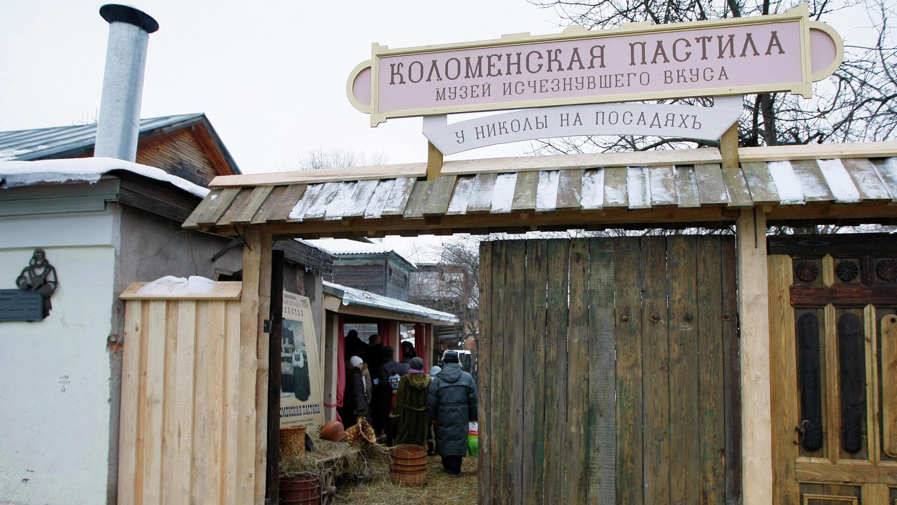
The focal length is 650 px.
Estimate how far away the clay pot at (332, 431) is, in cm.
824.2
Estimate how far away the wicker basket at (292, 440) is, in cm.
675.4
